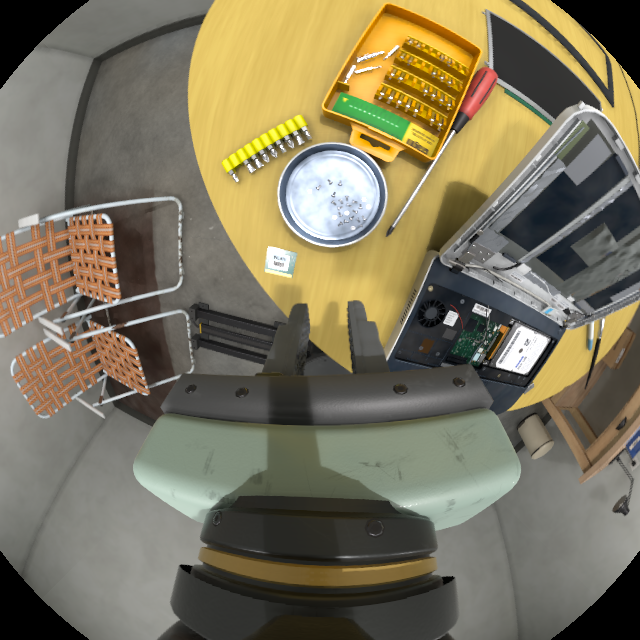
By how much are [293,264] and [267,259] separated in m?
0.03

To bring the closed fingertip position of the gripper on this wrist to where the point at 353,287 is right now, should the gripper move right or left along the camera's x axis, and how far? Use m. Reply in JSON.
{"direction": "right", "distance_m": 0.028}

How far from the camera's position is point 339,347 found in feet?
0.91

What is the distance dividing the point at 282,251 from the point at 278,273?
0.02m

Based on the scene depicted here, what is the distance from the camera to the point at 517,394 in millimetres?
273

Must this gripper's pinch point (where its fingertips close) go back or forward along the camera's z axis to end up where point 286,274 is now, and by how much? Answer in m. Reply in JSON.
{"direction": "forward", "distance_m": 0.073}

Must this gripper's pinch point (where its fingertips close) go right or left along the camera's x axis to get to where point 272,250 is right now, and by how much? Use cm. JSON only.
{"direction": "left", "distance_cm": 5.3}

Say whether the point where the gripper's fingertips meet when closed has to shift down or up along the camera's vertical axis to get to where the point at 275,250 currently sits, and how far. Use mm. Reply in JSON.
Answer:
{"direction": "up", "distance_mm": 65}

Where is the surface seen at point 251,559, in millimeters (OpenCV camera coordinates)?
(-12, 42, 25)

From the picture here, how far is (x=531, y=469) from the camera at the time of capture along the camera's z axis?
1338mm

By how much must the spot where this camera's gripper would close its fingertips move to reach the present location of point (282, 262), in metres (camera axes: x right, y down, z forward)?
(-0.043, -0.053, 0.066)

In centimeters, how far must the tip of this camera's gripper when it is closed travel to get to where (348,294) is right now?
8.6

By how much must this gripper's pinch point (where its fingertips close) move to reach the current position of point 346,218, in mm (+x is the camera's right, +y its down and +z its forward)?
(19, -90, 42)

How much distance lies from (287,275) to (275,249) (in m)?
0.03

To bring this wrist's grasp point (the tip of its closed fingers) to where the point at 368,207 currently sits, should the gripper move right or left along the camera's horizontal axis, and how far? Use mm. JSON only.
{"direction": "right", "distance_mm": 38}

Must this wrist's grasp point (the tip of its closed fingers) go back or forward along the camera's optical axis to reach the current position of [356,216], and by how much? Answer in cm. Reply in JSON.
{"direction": "forward", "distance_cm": 4.1}

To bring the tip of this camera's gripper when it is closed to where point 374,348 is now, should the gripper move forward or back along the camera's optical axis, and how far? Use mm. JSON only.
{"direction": "back", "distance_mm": 56}

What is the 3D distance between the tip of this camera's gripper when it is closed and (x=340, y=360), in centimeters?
13.4

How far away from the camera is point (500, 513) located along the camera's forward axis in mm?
1402

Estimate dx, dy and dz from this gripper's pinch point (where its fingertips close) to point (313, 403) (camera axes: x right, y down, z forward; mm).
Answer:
(-8, 28, -97)
